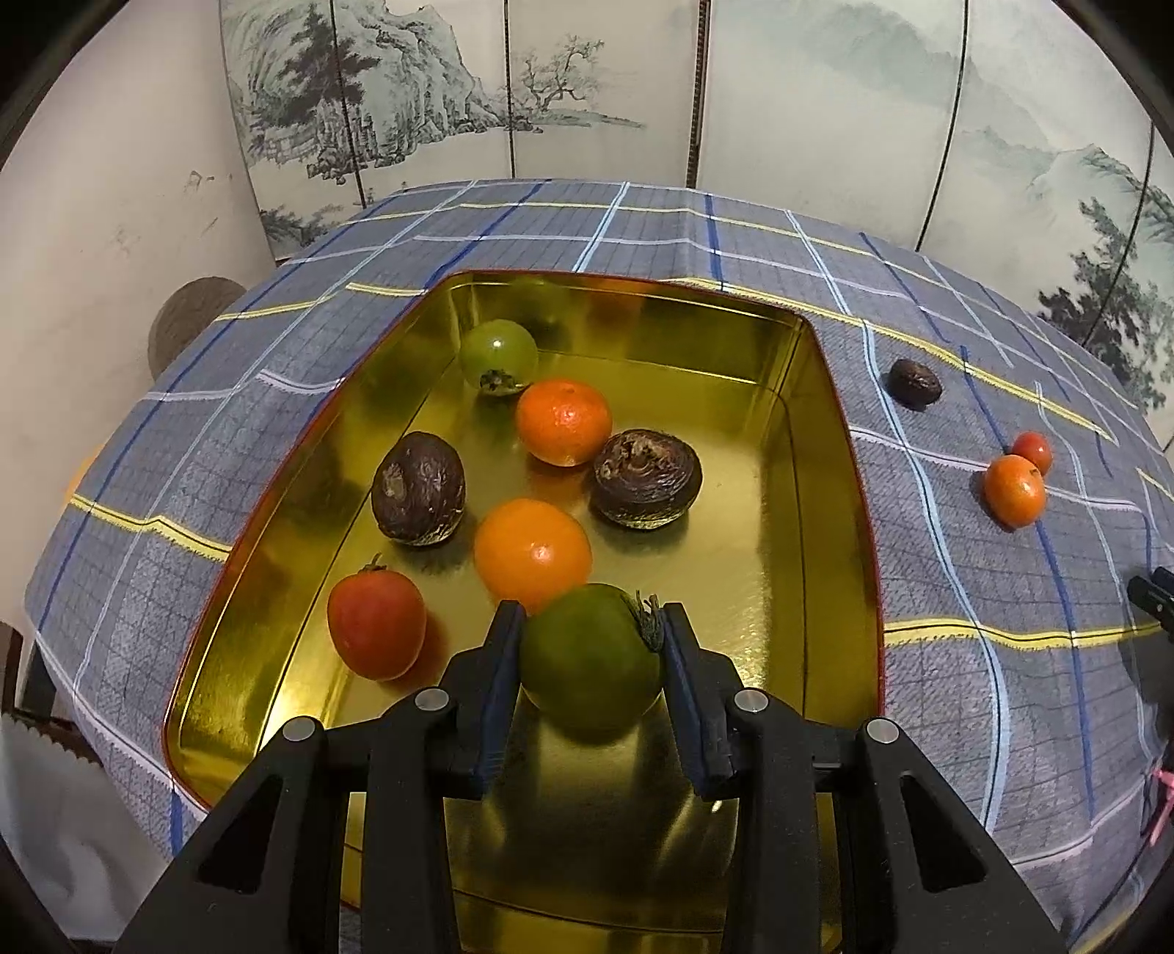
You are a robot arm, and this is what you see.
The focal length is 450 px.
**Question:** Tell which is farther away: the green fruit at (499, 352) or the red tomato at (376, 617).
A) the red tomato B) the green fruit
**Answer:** B) the green fruit

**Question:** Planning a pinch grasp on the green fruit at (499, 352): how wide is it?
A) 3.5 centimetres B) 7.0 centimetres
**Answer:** A) 3.5 centimetres

